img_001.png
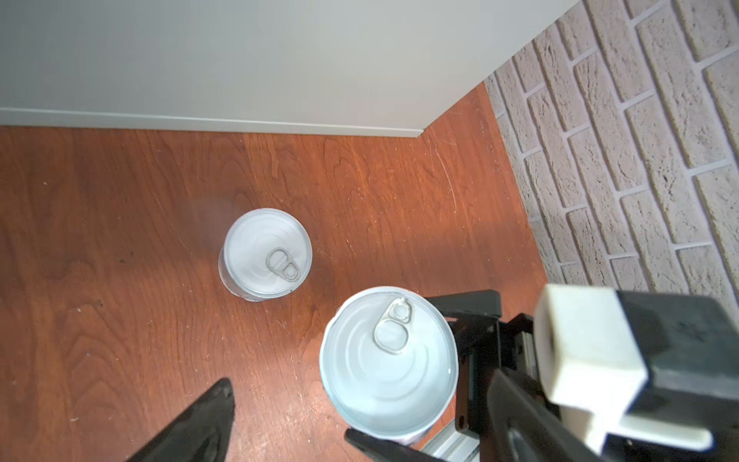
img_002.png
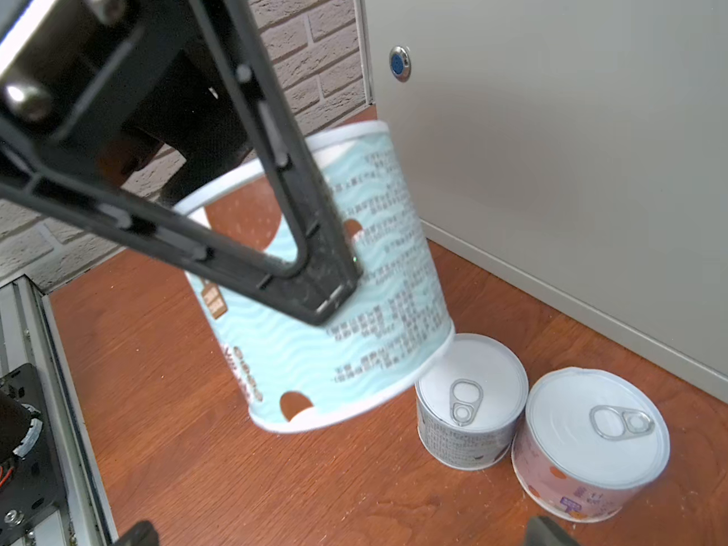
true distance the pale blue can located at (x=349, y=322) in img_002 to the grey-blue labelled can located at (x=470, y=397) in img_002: 7.5 in
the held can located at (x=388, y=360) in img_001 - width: 2.9 in
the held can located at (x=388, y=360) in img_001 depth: 5.6 in
